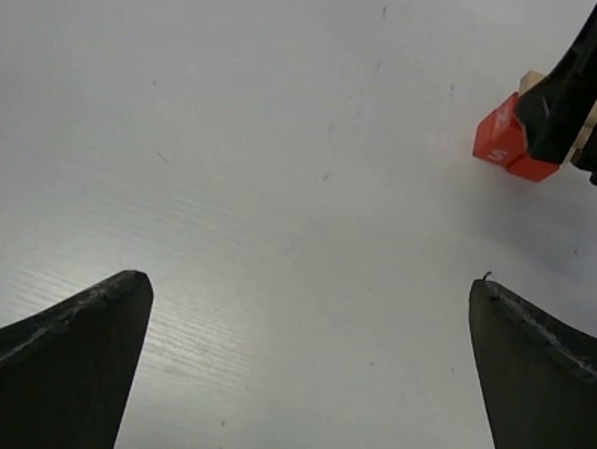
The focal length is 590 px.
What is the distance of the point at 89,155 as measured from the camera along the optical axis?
405 mm

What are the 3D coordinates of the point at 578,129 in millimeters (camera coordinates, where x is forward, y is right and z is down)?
(313, 153, -52)

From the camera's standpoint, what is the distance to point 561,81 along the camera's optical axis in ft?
1.078

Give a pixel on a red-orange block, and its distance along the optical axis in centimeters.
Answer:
(510,140), 42.2 centimeters

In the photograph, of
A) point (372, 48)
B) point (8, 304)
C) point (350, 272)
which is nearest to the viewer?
point (8, 304)

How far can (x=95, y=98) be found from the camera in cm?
41.7

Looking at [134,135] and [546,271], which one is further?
[546,271]

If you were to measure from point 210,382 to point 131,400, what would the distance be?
0.160ft

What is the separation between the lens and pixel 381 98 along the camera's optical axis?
0.459 meters

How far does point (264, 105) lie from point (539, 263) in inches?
9.46

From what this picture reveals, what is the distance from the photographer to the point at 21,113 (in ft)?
1.330

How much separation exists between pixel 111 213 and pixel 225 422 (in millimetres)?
154

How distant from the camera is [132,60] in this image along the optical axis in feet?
1.413

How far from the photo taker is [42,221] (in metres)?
0.388

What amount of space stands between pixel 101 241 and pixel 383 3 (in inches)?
11.53

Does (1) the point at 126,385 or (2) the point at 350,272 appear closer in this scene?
(1) the point at 126,385

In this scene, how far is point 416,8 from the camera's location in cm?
49.0

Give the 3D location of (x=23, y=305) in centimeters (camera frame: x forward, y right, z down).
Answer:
(37.1, -16.9, 5.0)
